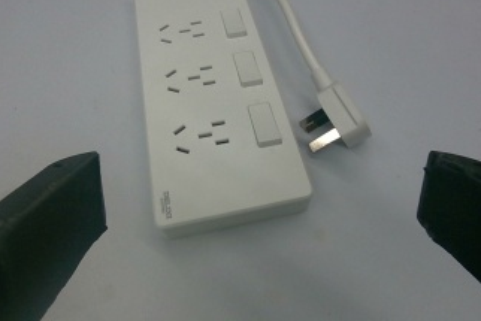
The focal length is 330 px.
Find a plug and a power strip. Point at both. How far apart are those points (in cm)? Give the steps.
Plug: at (338, 112), depth ≈ 18.7 cm
Power strip: at (230, 179), depth ≈ 17.8 cm
Difference in the image plane ≈ 7.3 cm
Depth difference = 18.7 - 17.8 = 0.9 cm
Distance = √(difference in the image plane² + depth difference²) = √(7.3² + 0.9²) = 7.4 cm
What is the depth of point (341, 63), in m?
0.247
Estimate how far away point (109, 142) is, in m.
0.219
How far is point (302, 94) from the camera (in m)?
0.234
